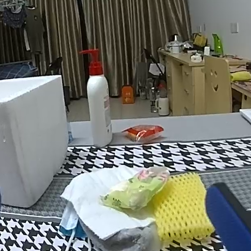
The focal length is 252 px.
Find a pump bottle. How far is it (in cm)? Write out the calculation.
Location: (99, 111)
Endpoints: (91, 49), (104, 146)
Span in pixels = √((104 - 91)² + (146 - 49)²) = 98 px
Physical span ≈ 20.1 cm
Distance = focal length · physical span / span in pixels = 252 · 20.1 / 98 = 51.7 cm
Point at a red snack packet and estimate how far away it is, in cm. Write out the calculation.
Location: (143, 132)
Endpoints: (125, 133), (161, 133)
Span in pixels = 161 - 125 = 36 px
Physical span ≈ 7.9 cm
Distance = focal length · physical span / span in pixels = 252 · 7.9 / 36 = 55.3 cm
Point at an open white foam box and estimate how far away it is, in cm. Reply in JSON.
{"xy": [1, 136], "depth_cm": 30.6}
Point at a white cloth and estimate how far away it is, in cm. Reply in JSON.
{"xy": [102, 201], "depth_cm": 28.7}
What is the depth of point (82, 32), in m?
3.99
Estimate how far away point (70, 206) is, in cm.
30.6
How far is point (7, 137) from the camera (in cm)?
30.5
